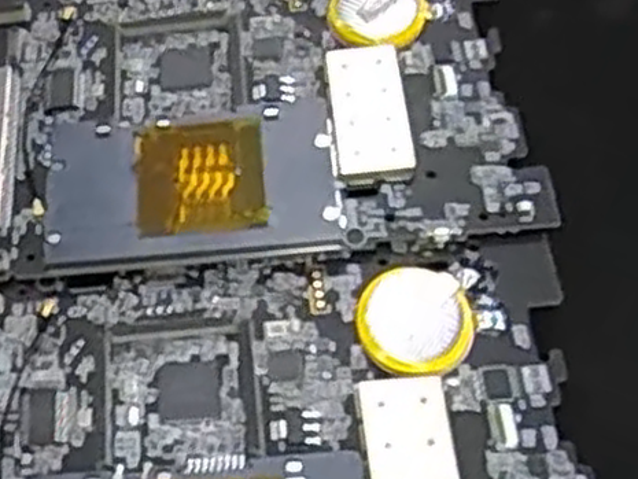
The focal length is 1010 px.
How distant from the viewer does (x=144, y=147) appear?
7.88 inches

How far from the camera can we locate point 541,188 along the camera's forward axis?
0.197 metres

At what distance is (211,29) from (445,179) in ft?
0.195

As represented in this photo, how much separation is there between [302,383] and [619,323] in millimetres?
62

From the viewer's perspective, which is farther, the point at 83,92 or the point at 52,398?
the point at 83,92

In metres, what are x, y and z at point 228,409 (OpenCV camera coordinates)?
(-0.017, 0.030, 0.185)

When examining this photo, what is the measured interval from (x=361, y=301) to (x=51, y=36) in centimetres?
9.2

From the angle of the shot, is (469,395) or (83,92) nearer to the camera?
(469,395)

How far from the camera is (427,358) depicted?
18.7 cm

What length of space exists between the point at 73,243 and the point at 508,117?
0.289 feet

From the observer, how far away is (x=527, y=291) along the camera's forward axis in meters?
0.192

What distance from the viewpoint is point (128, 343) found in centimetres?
18.9

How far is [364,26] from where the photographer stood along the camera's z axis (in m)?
0.214

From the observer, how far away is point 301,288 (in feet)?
0.638

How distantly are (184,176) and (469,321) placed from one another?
60 mm

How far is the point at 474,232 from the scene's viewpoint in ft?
0.642

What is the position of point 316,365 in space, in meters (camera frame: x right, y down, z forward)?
(-0.001, 0.022, 0.188)

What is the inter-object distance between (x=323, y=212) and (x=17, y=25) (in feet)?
0.277

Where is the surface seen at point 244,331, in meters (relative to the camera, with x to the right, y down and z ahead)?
(-0.014, 0.017, 0.190)

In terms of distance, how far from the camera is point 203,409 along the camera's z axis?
7.32 inches
